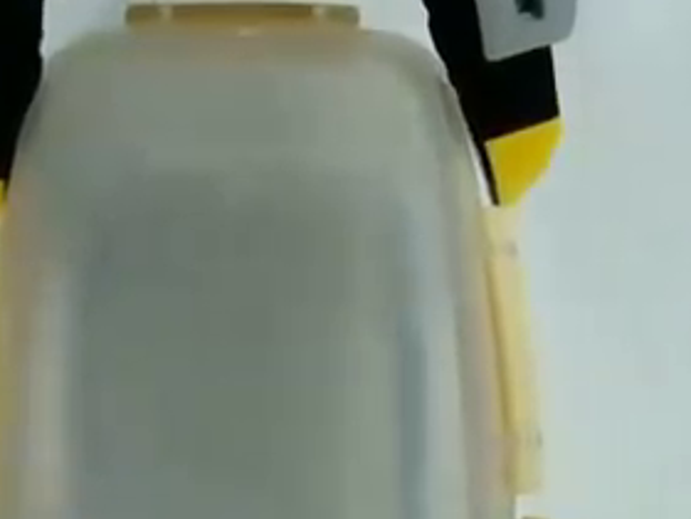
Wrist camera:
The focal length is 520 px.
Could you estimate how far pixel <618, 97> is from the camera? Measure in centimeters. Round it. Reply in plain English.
Looking through the camera, pixel <618, 97> is about 25 cm away.
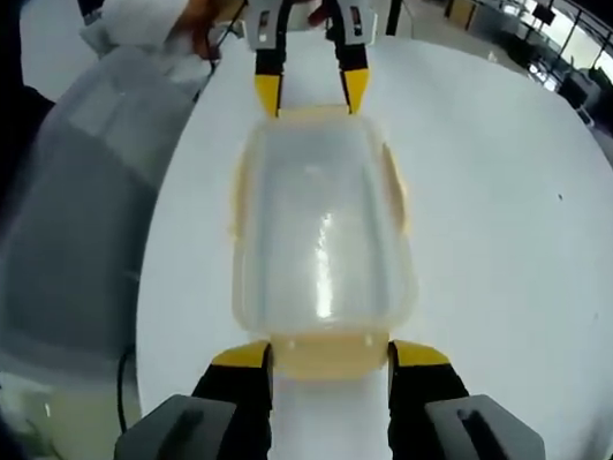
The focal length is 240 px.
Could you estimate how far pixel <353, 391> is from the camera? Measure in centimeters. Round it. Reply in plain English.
Looking through the camera, pixel <353, 391> is about 17 cm away.
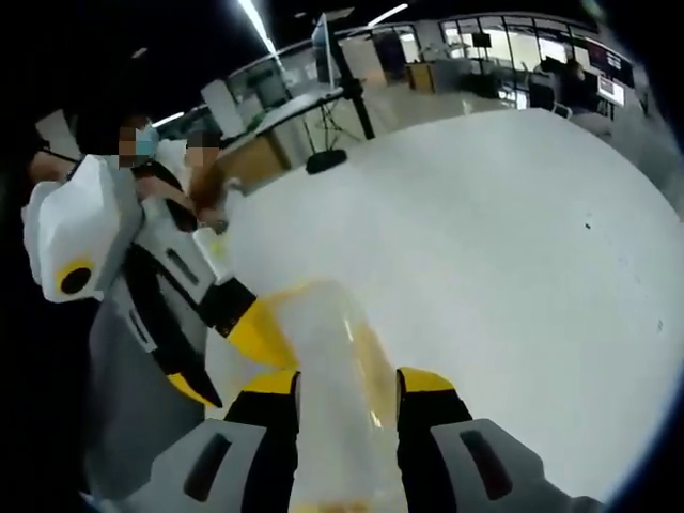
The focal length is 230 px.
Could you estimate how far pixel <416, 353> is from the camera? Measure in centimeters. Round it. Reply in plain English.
Looking through the camera, pixel <416, 353> is about 19 cm away.
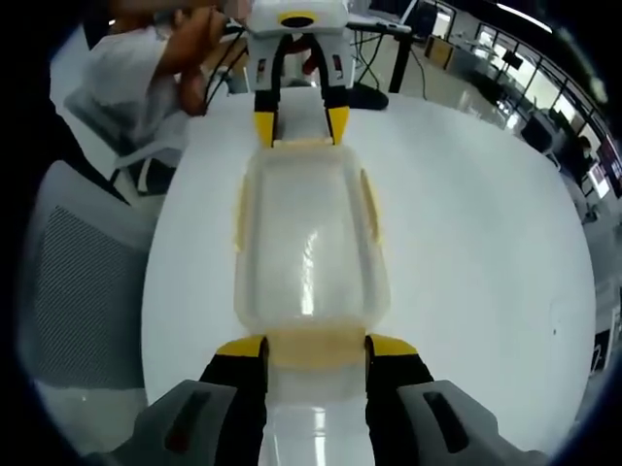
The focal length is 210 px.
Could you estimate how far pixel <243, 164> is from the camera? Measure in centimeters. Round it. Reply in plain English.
Looking through the camera, pixel <243, 164> is about 23 cm away.
